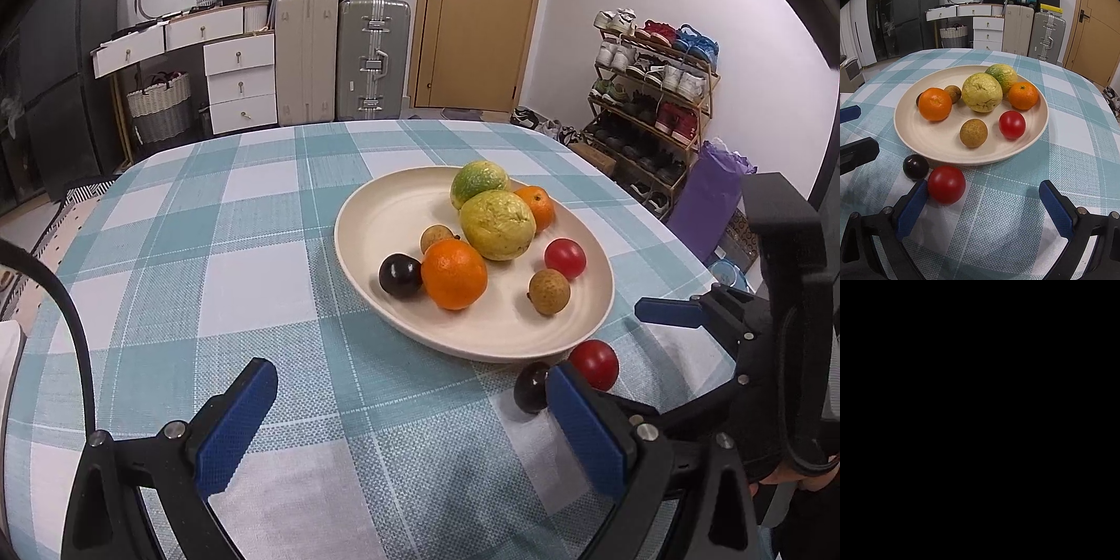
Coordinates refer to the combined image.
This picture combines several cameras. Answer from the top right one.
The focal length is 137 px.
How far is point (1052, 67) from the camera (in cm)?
32.8
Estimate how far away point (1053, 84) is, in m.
0.253
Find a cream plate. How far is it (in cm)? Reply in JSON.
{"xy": [999, 149], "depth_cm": 14.0}
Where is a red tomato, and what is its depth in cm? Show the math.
Location: (1012, 124)
Endpoints: (1004, 112), (1020, 136)
Size in the image = √((1020 − 1004)² + (136 − 112)²) = 29 px
Actual size ≈ 3.0 cm
Depth = focal length × actual size / size in the image = 137 × 3.0 / 29 = 14.2 cm
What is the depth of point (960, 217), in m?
0.104
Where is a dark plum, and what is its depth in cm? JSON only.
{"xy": [915, 167], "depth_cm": 10.9}
